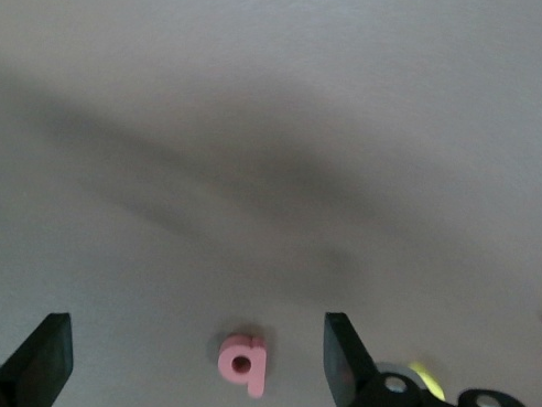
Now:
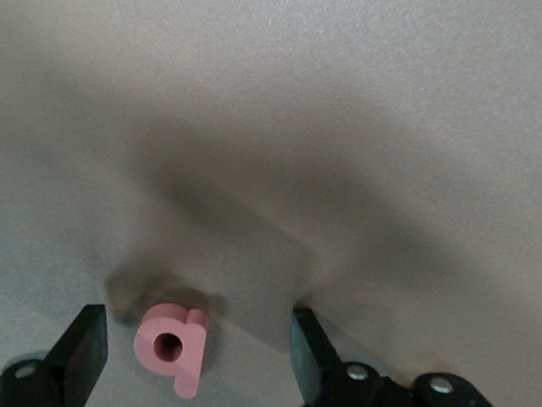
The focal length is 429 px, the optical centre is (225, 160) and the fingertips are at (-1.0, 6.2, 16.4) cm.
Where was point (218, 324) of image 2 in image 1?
[274, 345]
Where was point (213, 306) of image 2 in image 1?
[268, 332]
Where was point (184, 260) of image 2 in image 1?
[241, 302]
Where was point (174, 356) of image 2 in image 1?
[246, 371]
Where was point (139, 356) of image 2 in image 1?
[222, 373]
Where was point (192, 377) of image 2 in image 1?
[259, 383]
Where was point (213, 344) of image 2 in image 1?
[271, 358]
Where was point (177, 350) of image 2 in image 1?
[248, 366]
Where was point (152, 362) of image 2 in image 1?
[232, 376]
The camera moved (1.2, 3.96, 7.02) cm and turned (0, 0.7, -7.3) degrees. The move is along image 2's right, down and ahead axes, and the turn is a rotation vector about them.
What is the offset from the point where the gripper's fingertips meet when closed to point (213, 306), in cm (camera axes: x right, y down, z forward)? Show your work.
Same point in image 1: (268, 332)
Lens distortion: small
Corrected for the turn = (268, 332) rotated by (0, -0.7, 7.3) degrees = (241, 336)
Parallax in y = 336 − 306 = 30 px
Pixels from centre = 336 − 160 = 176 px
Depth = (focal length × move down − pixels from centre × move ahead) / parallax = (429 × 3.96 − 176 × 7.02) / 30 = (1698.84 − 1235.52) / 30 = 463.32 / 30 = 15.4 cm
Right of the camera = (x − centre x) × depth / focal length = (213 − 225) × 15.4 / 429 = -0.4 cm
Down from the camera = (y − centre y) × depth / focal length = (306 − 160) × 15.4 / 429 = 5.2 cm
From the fingertips = (right, down, depth) − fingertips = (-0.4, 5.2, 15.4) − (-1.0, 6.2, 16.4) = (0.6, -1.0, -1.0) cm
Between the fingers? maybe
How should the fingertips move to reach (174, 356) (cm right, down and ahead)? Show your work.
Same point in image 1: (246, 371)
Lens distortion: small
Corrected for the turn = (246, 371) rotated by (0, -0.7, 7.3) degrees = (214, 372)
Parallax in x = 214 − 174 = 40 px
Pixels from centre = 214 − 225 = -11 px
Depth = (focal length × move right − pixels from centre × move ahead) / parallax = (429 × 1.2 − (-11) × 7.02) / 40 = (514.8 − (-77.22)) / 40 = 592.02 / 40 = 14.8 cm
Right of the camera = (x − centre x) × depth / focal length = (174 − 225) × 14.8 / 429 = -1.8 cm
Down from the camera = (y − centre y) × depth / focal length = (356 − 160) × 14.8 / 429 = 6.8 cm
From the fingertips = (right, down, depth) − fingertips = (-1.8, 6.8, 14.8) − (-1.0, 6.2, 16.4) = (-0.8, 0.6, -1.6) cm
Between the fingers? yes
